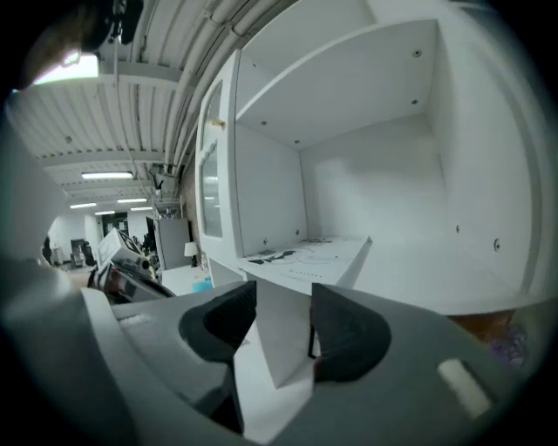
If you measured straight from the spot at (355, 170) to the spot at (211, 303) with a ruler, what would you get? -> 15.3 inches
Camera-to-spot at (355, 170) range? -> 12.4 inches
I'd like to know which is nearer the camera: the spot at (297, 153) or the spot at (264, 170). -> the spot at (264, 170)
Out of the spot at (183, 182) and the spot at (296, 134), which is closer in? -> the spot at (296, 134)
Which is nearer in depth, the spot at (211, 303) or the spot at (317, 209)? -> the spot at (211, 303)
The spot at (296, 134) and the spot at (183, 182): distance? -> 116.4 inches
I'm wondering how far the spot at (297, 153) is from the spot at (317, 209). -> 7.9 inches
